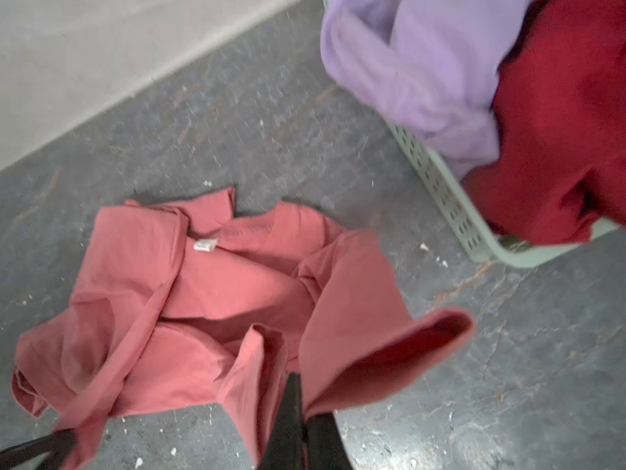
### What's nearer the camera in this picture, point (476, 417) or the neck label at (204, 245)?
Point (476, 417)

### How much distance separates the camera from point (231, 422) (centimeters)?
Roughly 29.2 cm

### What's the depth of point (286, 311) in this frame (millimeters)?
Roughly 279 mm

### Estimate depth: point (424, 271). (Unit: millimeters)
Roughly 270 mm

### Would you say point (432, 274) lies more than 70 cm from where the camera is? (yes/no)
No

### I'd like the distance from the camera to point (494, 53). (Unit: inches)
Roughly 6.4 in

